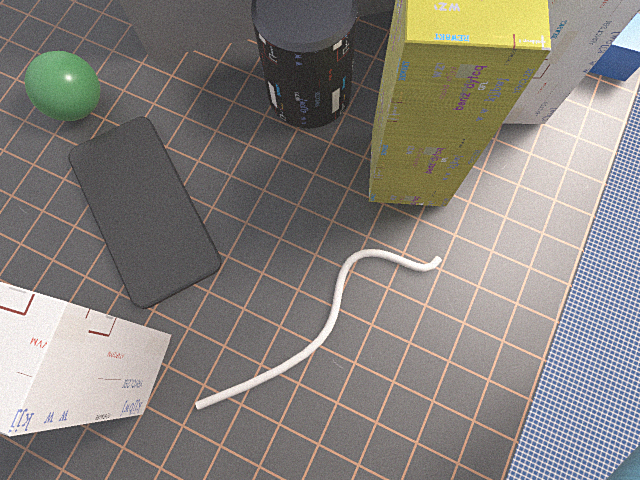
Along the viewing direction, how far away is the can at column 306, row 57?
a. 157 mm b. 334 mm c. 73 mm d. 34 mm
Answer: b
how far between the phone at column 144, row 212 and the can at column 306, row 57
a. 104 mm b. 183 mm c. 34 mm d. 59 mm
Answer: b
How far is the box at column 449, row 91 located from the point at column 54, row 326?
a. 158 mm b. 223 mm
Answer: b
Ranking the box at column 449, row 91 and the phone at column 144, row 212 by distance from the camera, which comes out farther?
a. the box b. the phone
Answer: b
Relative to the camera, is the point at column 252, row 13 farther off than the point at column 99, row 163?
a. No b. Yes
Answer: a
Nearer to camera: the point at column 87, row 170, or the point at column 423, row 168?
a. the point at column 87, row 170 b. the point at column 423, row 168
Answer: b
